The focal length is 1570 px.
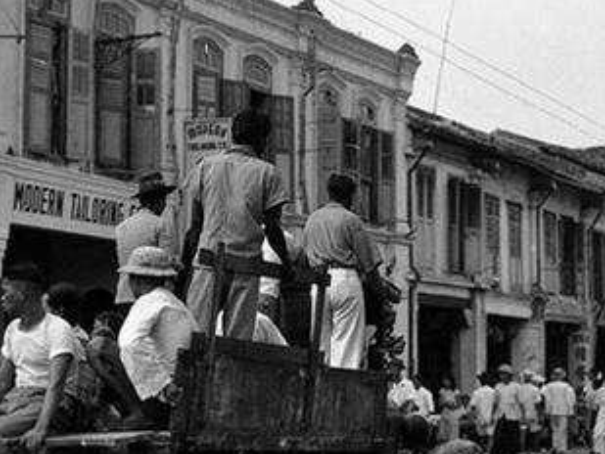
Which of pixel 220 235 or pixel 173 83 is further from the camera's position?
pixel 173 83

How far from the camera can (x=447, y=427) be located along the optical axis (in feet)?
78.2

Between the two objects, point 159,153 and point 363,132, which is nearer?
point 159,153

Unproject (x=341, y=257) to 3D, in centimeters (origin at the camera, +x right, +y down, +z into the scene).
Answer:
(25, 19, 1005)

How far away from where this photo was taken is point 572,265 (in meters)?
42.2

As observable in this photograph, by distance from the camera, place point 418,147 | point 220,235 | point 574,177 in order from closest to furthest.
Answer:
point 220,235 → point 418,147 → point 574,177

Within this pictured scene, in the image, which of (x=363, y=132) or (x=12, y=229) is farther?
(x=363, y=132)

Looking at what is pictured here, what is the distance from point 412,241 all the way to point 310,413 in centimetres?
2417

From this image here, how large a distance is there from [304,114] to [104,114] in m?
6.36

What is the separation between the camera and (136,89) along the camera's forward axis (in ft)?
77.1

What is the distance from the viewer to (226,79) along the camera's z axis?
2583 centimetres

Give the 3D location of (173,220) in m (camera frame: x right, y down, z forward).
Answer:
(-0.79, -0.04, 9.60)

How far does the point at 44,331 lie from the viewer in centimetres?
747

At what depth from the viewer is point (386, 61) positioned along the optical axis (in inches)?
1244

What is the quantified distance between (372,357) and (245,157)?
1.96 metres

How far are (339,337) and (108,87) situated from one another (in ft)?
44.9

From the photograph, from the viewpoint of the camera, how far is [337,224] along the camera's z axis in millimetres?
9995

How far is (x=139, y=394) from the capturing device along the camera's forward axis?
7.31m

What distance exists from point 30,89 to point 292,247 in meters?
12.5

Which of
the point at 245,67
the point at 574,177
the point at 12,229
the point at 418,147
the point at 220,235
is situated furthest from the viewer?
the point at 574,177

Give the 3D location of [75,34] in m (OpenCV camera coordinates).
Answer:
(-3.21, -2.73, 22.07)

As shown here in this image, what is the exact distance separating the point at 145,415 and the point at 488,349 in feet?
100

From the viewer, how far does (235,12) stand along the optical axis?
26.3 m
